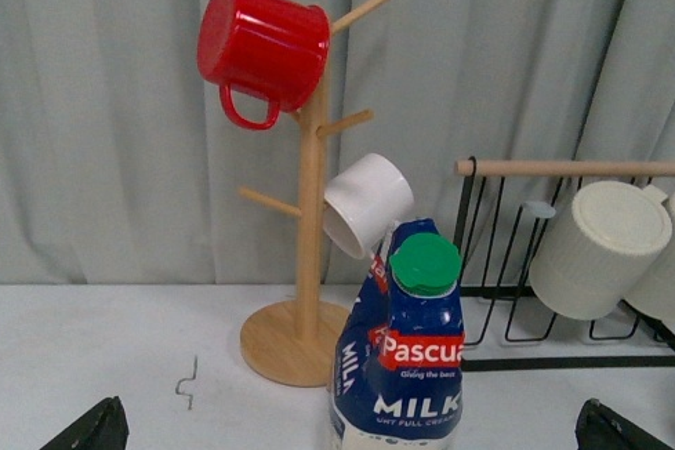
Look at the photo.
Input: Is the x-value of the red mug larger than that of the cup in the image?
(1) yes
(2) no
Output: (2)
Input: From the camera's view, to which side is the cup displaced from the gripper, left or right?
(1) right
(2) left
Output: (1)
